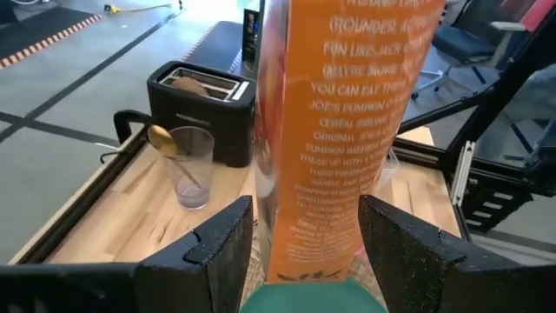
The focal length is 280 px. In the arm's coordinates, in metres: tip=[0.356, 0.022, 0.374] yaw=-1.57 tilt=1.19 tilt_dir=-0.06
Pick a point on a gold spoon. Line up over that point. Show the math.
Gold spoon: at (162, 141)
Spot straight below the gripper: below the picture
Offset right in the picture ≈ -0.152 m
Offset up in the picture ≈ 0.244 m
Picture right, in the arm's axes = (cos(yaw), sin(yaw)) = (cos(-1.57), sin(-1.57)) = (0.001, -1.000)
Picture up, in the arm's axes = (-sin(yaw), cos(yaw)) = (1.000, 0.001)
Move = offset right * picture right + offset up * picture up = -0.152 * (0.001, -1.000) + 0.244 * (1.000, 0.001) = (0.244, 0.152) m
New position = tip + move = (0.356, 0.022) + (0.244, 0.152) = (0.600, 0.174) m
Length of the move = sqrt(0.244^2 + 0.152^2) = 0.287 m
Already lined up (within 0.02 m)? 0.287 >= 0.02, so no
